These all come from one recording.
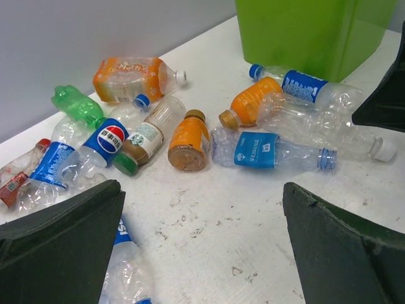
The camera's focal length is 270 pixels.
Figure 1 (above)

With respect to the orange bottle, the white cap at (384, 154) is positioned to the right in the frame.
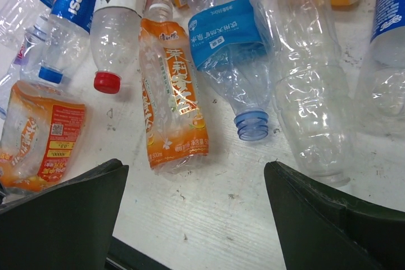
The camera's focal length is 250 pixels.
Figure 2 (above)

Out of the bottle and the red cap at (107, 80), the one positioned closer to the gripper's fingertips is the red cap.
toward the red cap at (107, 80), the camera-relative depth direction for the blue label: farther
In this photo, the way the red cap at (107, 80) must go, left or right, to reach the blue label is right.
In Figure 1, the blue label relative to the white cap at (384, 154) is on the left.
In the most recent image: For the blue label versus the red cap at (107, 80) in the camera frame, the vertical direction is up.
